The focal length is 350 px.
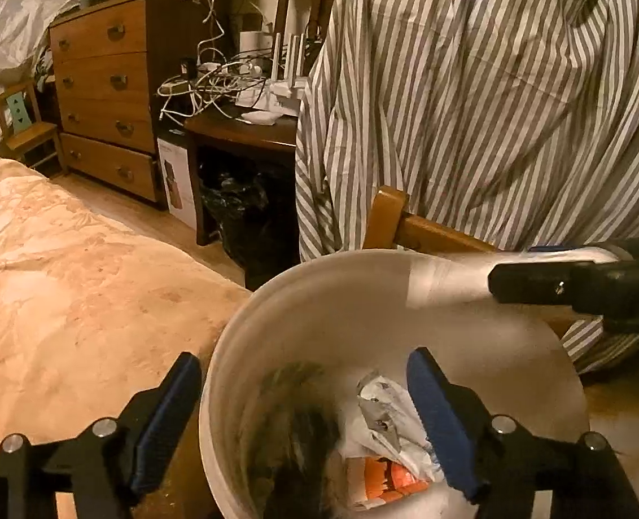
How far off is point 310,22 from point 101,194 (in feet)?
3.629

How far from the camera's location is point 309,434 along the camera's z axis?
300 millimetres

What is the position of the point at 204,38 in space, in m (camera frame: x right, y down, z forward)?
(-0.362, -0.720, 0.906)

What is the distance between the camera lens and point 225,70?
3.010 feet

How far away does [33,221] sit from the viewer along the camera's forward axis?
0.950ft

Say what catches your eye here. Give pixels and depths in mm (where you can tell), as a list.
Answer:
- tan bedspread (48, 265): 246 mm
- dresser (105, 85): 976 mm
- white bucket (500, 344)
- black bag (240, 215): 829 mm

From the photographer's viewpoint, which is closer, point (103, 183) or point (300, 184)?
point (300, 184)

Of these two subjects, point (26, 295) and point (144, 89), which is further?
point (144, 89)

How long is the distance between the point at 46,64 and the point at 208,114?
3.941 feet

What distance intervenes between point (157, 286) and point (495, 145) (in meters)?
0.591

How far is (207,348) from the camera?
0.225 m

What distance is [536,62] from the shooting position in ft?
1.450

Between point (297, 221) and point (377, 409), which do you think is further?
point (297, 221)

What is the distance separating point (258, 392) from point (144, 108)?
1059mm

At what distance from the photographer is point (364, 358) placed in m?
0.322

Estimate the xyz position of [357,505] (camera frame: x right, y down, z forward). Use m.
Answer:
(0.038, 0.231, 0.265)

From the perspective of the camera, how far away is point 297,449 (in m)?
0.289

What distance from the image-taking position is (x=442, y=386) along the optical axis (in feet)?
0.310
